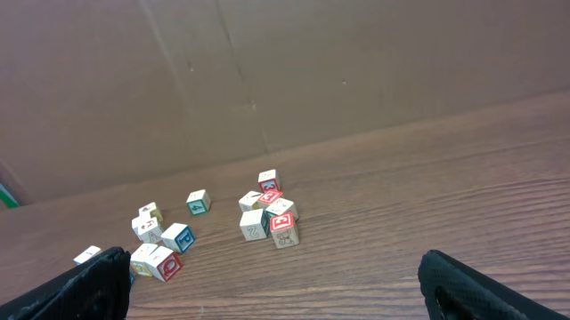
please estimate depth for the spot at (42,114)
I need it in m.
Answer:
0.703
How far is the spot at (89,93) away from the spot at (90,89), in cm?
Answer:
1.2
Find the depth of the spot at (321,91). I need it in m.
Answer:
0.580
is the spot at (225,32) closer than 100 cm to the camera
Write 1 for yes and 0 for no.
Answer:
1
